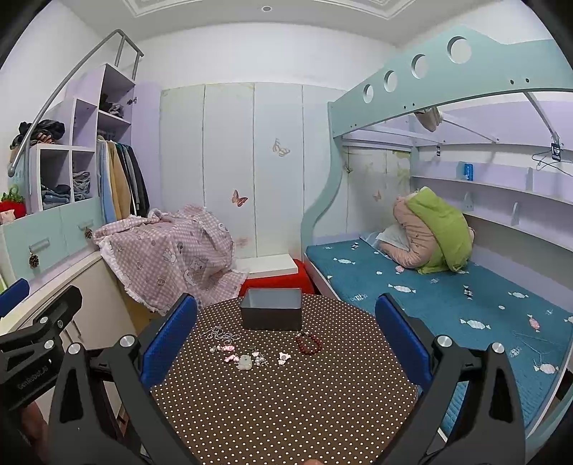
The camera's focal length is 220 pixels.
Find the true width of the grey box. A rough figure will do.
About 6 inches

What distance separates the dotted worktop from the camera? A rough figure will do.
About 11 inches

The small jewelry at x=245, y=363 from the dotted worktop at x=287, y=411, distance? A rough figure will do.
About 6 inches

Compare the small jewelry with the grey box: which one is closer to the camera?
The small jewelry

